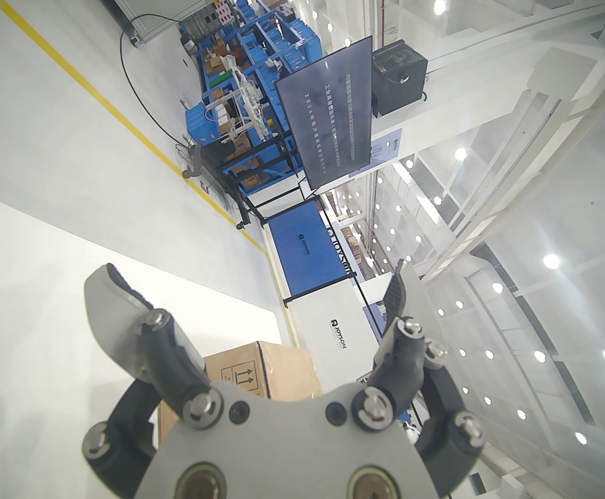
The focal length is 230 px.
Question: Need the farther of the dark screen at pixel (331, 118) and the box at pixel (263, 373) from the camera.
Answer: Of the dark screen at pixel (331, 118) and the box at pixel (263, 373), the one sitting further away is the dark screen.

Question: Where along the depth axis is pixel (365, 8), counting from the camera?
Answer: Measured from the camera, pixel (365, 8) is 11.8 ft away.

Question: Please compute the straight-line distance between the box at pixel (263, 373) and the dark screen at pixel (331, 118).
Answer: The segment joining the box at pixel (263, 373) and the dark screen at pixel (331, 118) has a length of 7.6 ft.

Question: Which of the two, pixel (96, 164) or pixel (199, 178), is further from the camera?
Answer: Of pixel (96, 164) and pixel (199, 178), the more distant from the viewpoint is pixel (199, 178).

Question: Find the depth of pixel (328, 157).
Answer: From where the picture was taken, pixel (328, 157) is about 8.1 ft away.

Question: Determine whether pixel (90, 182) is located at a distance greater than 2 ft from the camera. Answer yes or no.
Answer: Yes.

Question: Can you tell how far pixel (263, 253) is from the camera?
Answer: Pixel (263, 253) appears at a camera distance of 11.3 ft.

